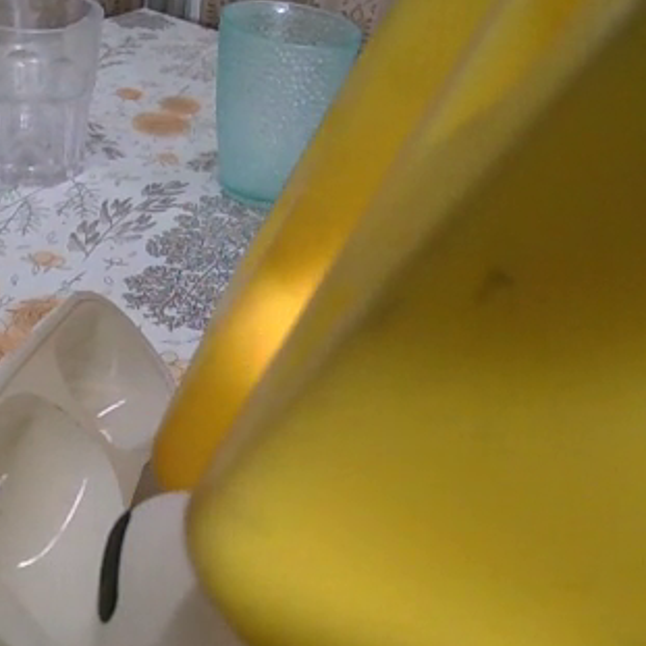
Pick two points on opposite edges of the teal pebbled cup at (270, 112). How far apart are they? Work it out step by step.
Real size ≈ 11.3 cm
Edge pixels: (248, 200), (297, 5)
Size in pixels = √((297 − 248)² + (200 − 5)²) = 201 px
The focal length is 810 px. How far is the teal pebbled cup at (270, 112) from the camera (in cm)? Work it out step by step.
Depth = focal length × real size ÷ size in pixels = 810 × 11.3 ÷ 201 = 45.5 cm
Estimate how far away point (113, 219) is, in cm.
44.8
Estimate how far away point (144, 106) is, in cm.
57.6
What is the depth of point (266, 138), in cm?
44.6
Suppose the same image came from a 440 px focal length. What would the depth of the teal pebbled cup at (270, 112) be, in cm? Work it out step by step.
Depth = focal length × real size ÷ size in pixels = 440 × 11.3 ÷ 201 = 24.7 cm
